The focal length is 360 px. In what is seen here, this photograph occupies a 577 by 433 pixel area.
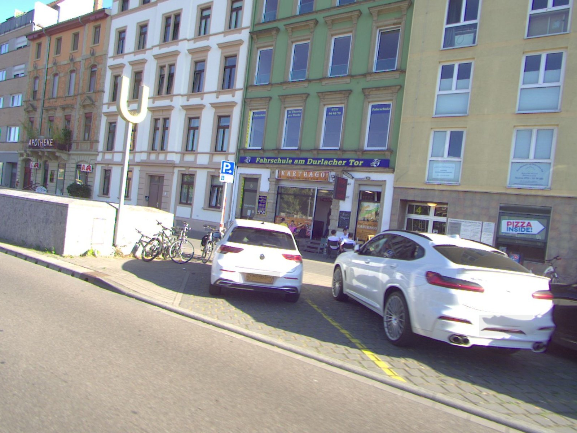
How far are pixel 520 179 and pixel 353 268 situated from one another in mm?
9988

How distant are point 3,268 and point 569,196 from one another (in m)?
16.3

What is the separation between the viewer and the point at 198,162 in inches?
877

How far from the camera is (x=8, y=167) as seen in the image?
3707cm

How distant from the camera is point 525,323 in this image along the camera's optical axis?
4.26 meters

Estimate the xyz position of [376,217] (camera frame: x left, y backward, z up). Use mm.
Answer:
(-4646, -18555, -46)

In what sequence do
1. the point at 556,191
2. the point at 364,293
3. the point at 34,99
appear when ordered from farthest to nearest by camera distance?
the point at 34,99
the point at 556,191
the point at 364,293

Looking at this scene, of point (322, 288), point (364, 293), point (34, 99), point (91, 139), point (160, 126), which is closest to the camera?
point (364, 293)

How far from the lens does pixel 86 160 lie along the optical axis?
2871cm

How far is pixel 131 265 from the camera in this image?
870 cm

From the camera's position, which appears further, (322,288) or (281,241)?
(322,288)

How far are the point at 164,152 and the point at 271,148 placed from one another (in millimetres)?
8375

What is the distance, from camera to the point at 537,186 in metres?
12.8

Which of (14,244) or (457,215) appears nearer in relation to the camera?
(14,244)

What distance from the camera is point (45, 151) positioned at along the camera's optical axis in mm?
30221

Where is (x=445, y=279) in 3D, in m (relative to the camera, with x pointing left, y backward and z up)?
(-1.93, -4.30, -0.74)

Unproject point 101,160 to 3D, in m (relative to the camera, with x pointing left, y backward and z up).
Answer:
(14.34, -27.85, 4.14)

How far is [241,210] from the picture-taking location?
2053 centimetres

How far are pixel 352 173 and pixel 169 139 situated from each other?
13080 mm

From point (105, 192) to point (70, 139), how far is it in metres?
6.38

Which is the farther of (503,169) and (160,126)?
(160,126)

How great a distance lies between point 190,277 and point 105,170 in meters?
22.8

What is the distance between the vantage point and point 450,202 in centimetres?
1432
